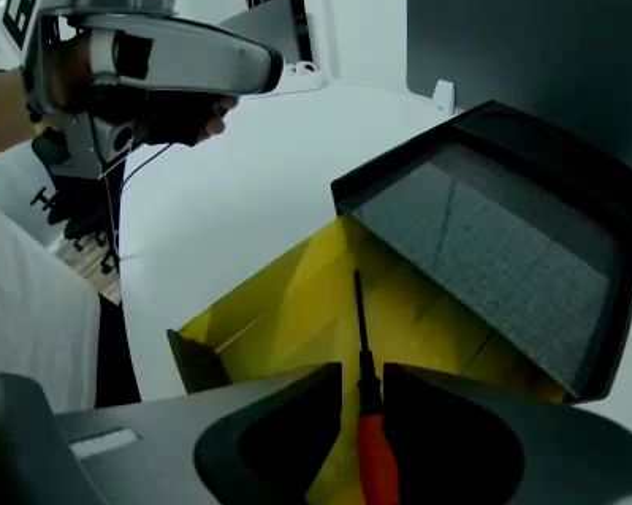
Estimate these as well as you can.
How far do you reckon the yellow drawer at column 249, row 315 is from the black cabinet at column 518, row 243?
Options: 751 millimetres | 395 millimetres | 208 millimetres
208 millimetres
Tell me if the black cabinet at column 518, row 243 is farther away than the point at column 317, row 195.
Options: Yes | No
No
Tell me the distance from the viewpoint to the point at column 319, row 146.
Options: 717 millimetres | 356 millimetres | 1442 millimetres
356 millimetres
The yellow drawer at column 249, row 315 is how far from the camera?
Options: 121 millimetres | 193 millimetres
193 millimetres
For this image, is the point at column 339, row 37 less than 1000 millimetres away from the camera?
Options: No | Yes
Yes
